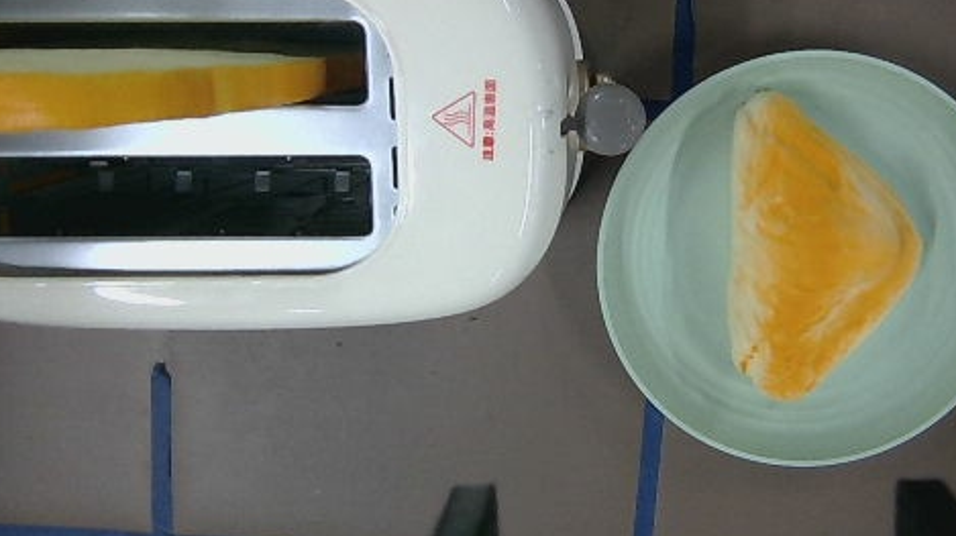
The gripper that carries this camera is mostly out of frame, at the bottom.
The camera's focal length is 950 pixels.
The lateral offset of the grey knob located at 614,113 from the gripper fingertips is 1.7 cm to the left.
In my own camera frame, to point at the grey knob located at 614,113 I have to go up.
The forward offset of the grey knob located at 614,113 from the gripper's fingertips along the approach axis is 16.0 cm.
